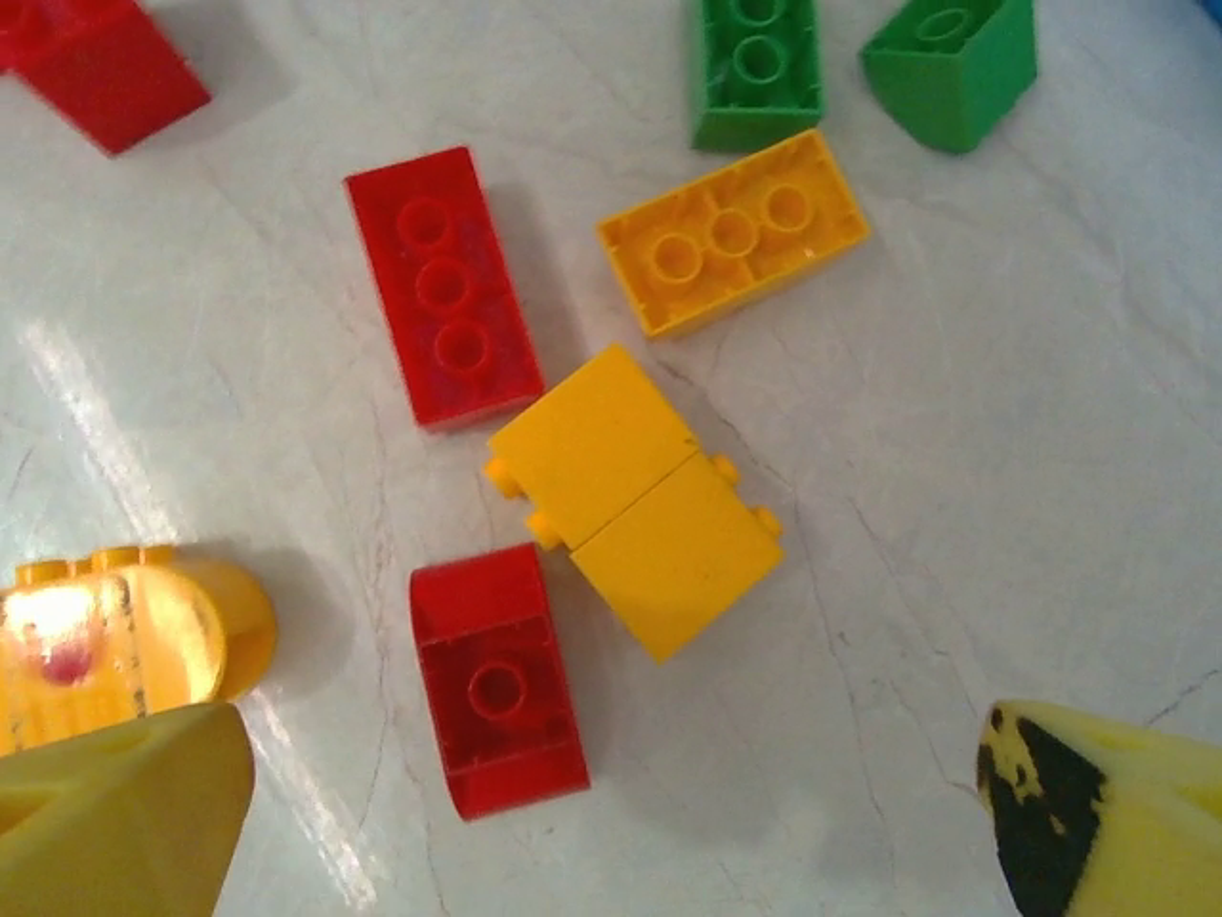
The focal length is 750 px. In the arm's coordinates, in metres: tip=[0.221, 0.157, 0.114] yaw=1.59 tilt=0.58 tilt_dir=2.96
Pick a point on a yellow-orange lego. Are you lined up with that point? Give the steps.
Yellow-orange lego: at (117, 635)
Spot straight below the gripper: (566, 652)
Gap right in the picture ≈ -0.097 m
Gap up in the picture ≈ 0.007 m
Picture right, in the arm's axes = (cos(yaw), sin(yaw)) = (cos(1.59), sin(1.59)) = (-0.019, 1.000)
Picture up, in the arm's axes = (-sin(yaw), cos(yaw)) = (-1.000, -0.019)
Move = gap right * picture right + gap up * picture up = -0.097 * (-0.019, 1.000) + 0.007 * (-1.000, -0.019) = (-0.005, -0.097) m
Target = tip + move = (0.221, 0.157) + (-0.005, -0.097) = (0.216, 0.060) m
Distance to move = sqrt((-0.005)^2 + (-0.097)^2) = 0.097 m
Lined up (within 0.02 m)? 0.097 >= 0.02, so no
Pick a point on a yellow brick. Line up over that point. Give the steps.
Yellow brick: at (690, 549)
Spot straight below the gripper: (566, 652)
Gap right in the picture ≈ 0.026 m
Gap up in the picture ≈ 0.024 m
Picture right, in the arm's axes = (cos(yaw), sin(yaw)) = (cos(1.59), sin(1.59)) = (-0.019, 1.000)
Picture up, in the arm's axes = (-sin(yaw), cos(yaw)) = (-1.000, -0.019)
Move = gap right * picture right + gap up * picture up = 0.026 * (-0.019, 1.000) + 0.024 * (-1.000, -0.019) = (-0.024, 0.026) m
Target = tip + move = (0.221, 0.157) + (-0.024, 0.026) = (0.197, 0.183) m
Distance to move = sqrt((-0.024)^2 + 0.026^2) = 0.035 m
Already lined up (within 0.02 m)? 0.035 >= 0.02, so no
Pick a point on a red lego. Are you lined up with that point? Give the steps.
Red lego: at (482, 619)
Spot straight below the gripper: (566, 652)
Gap right in the picture ≈ -0.020 m
Gap up in the picture ≈ 0.008 m
Picture right, in the arm's axes = (cos(yaw), sin(yaw)) = (cos(1.59), sin(1.59)) = (-0.019, 1.000)
Picture up, in the arm's axes = (-sin(yaw), cos(yaw)) = (-1.000, -0.019)
Move = gap right * picture right + gap up * picture up = -0.020 * (-0.019, 1.000) + 0.008 * (-1.000, -0.019) = (-0.008, -0.020) m
Target = tip + move = (0.221, 0.157) + (-0.008, -0.020) = (0.213, 0.137) m
Distance to move = sqrt((-0.008)^2 + (-0.020)^2) = 0.022 m
Lined up (within 0.02 m)? 0.022 >= 0.02, so no
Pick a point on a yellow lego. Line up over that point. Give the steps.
Yellow lego: at (736, 234)
Spot straight below the gripper: (566, 652)
Gap right in the picture ≈ 0.043 m
Gap up in the picture ≈ 0.103 m
Picture right, in the arm's axes = (cos(yaw), sin(yaw)) = (cos(1.59), sin(1.59)) = (-0.019, 1.000)
Picture up, in the arm's axes = (-sin(yaw), cos(yaw)) = (-1.000, -0.019)
Move = gap right * picture right + gap up * picture up = 0.043 * (-0.019, 1.000) + 0.103 * (-1.000, -0.019) = (-0.104, 0.041) m
Target = tip + move = (0.221, 0.157) + (-0.104, 0.041) = (0.117, 0.198) m
Distance to move = sqrt((-0.104)^2 + 0.041^2) = 0.112 m
Already lined up (within 0.02 m)? 0.112 >= 0.02, so no
